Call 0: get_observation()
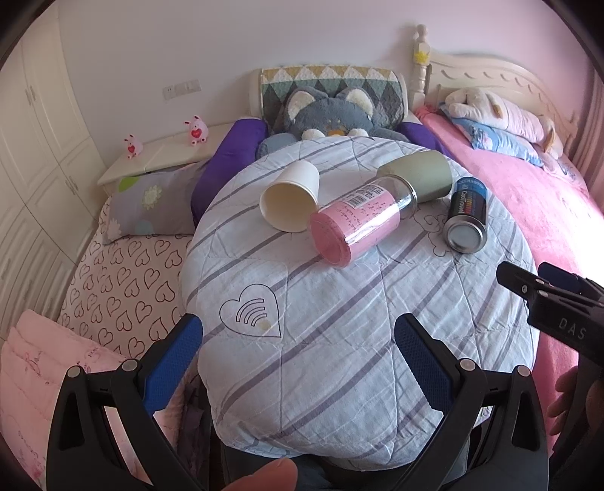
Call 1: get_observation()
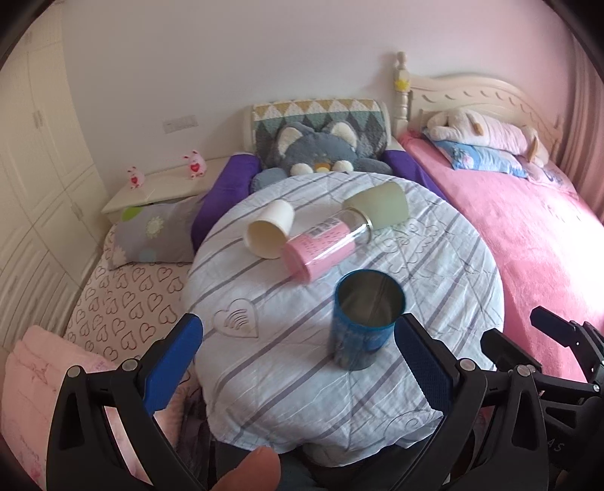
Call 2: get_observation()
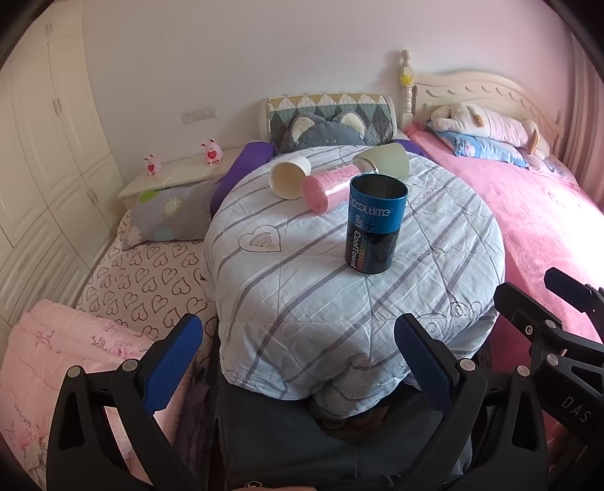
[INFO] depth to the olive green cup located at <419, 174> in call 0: 278 mm
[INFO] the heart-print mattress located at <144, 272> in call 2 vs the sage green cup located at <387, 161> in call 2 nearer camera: the sage green cup
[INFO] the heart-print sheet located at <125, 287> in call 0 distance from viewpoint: 768 mm
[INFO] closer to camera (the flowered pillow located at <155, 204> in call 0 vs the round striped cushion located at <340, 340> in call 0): the round striped cushion
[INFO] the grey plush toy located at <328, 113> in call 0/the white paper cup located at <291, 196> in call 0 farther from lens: the grey plush toy
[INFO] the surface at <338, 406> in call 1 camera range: 210 mm
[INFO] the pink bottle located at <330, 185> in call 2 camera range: 346 mm
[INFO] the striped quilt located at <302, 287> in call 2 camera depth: 278 mm
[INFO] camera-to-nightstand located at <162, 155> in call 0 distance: 1056 mm
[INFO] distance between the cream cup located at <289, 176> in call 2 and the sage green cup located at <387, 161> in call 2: 194 mm
